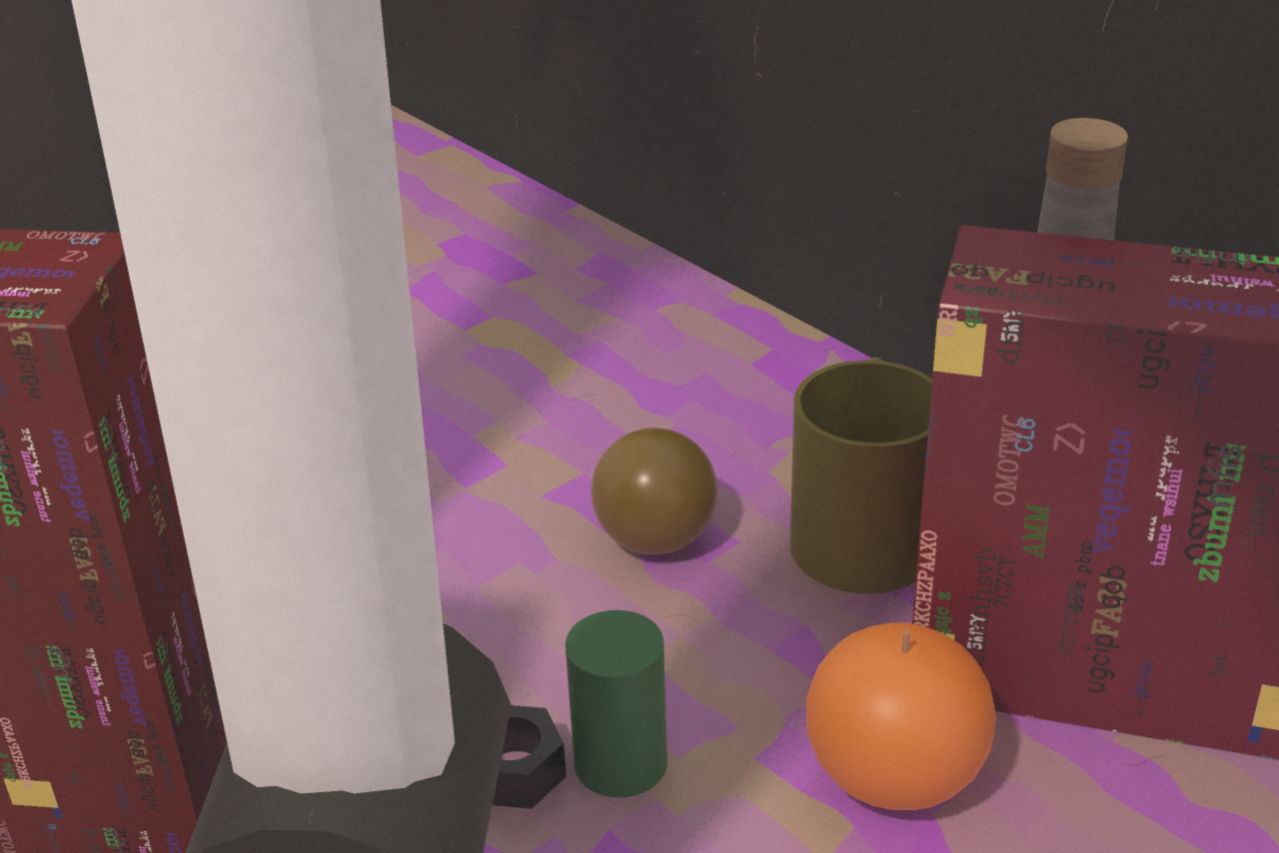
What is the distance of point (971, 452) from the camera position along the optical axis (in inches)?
25.91

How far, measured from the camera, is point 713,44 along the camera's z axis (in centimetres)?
105.1

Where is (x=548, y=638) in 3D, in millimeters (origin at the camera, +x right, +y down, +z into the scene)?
(-42, 99, 779)

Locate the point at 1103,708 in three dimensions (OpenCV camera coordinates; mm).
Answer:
(197, 120, 713)

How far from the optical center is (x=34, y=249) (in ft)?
1.620

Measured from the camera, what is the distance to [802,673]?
2.475ft

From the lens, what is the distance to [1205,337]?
602mm

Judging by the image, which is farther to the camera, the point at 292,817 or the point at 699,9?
the point at 699,9

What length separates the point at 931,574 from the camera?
2.289 ft

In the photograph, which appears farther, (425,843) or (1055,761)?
(1055,761)

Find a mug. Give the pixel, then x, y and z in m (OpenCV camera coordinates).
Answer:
[859,481], at (0.100, 0.025, 0.761)

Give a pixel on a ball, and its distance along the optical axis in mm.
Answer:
(653, 490), 787 mm

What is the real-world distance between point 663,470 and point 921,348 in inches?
11.25

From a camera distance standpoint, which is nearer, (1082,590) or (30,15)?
(30,15)

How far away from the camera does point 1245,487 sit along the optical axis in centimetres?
63.3

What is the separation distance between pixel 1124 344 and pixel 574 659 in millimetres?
243

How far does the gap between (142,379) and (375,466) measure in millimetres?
122

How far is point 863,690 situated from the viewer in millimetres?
654

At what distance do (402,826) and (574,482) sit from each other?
412 millimetres
